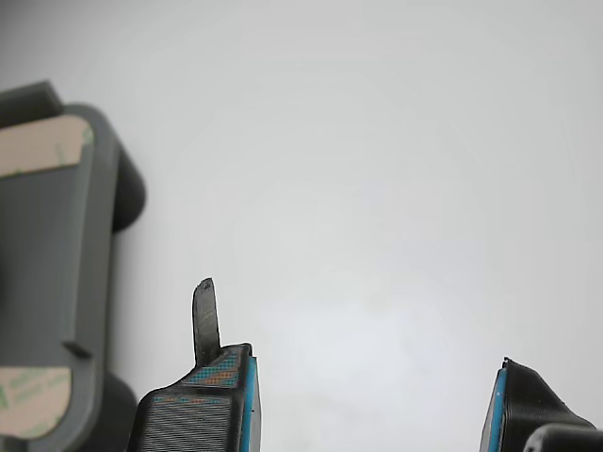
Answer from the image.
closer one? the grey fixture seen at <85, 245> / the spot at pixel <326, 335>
The grey fixture seen at <85, 245>.

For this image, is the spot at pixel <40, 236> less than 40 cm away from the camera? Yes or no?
Yes.

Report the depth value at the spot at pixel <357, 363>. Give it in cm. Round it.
Approx. 29 cm.

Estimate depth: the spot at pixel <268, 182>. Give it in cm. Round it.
Approx. 33 cm.

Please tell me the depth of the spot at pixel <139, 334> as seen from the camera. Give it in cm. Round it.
Approx. 30 cm.

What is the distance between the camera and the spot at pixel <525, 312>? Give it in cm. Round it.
Approx. 29 cm.

